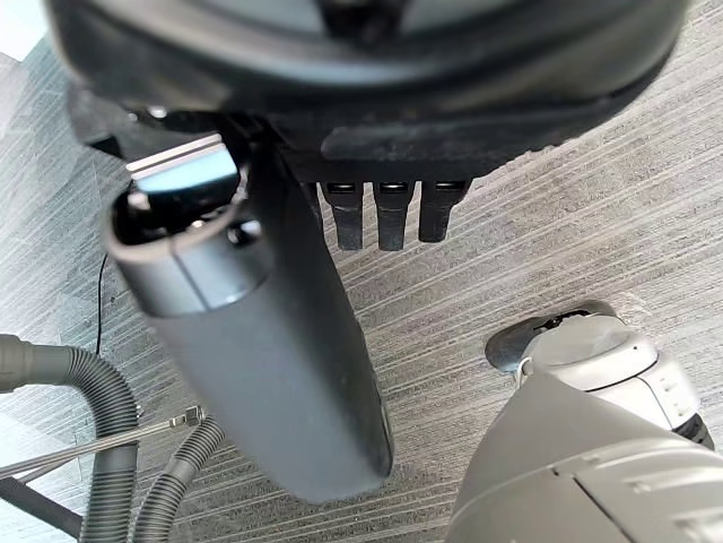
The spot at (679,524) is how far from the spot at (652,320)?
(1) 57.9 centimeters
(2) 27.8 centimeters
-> (1)
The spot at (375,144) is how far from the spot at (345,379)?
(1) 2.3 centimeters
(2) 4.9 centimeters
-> (2)
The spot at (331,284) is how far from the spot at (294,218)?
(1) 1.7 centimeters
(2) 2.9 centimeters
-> (1)
